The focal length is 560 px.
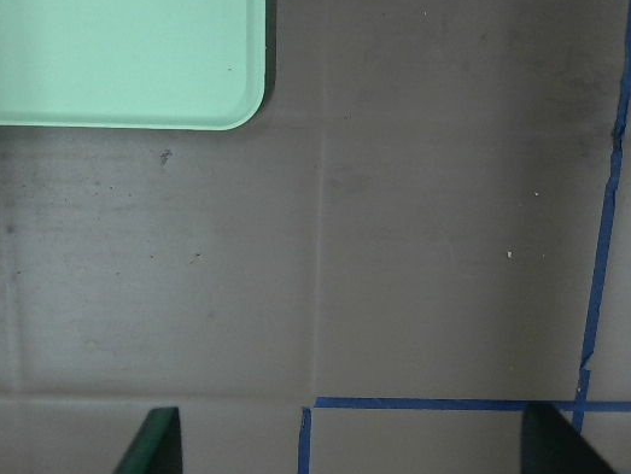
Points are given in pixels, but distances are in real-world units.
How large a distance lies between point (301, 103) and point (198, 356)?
0.732 ft

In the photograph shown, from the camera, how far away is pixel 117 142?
1.391 ft

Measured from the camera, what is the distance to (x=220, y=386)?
0.47 meters

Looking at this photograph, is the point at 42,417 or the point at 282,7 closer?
the point at 282,7

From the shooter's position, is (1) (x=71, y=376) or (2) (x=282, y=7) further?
(1) (x=71, y=376)

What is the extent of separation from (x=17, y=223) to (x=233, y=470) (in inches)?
10.83

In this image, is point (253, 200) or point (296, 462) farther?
point (296, 462)

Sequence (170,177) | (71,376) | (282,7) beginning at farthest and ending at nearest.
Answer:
1. (71,376)
2. (170,177)
3. (282,7)

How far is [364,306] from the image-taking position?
1.517 feet

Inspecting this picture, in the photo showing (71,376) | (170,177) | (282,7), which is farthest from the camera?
(71,376)

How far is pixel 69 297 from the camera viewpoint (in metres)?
0.45

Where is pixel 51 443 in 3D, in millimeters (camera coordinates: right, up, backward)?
(-226, -177, -481)

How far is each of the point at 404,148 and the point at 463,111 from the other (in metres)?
0.05

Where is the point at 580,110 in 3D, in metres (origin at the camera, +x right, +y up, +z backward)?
(0.204, 0.098, -0.431)

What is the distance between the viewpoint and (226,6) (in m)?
0.40

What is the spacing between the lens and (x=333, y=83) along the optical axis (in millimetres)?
420

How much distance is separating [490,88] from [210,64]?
0.21 meters

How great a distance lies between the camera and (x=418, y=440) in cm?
49.2

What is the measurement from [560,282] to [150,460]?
1.361 ft

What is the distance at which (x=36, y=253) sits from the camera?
0.44 m

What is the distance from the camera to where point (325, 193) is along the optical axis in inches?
17.30

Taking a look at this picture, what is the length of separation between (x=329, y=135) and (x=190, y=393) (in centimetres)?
24.5

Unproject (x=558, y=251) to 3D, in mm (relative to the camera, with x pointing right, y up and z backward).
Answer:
(196, -12, -457)
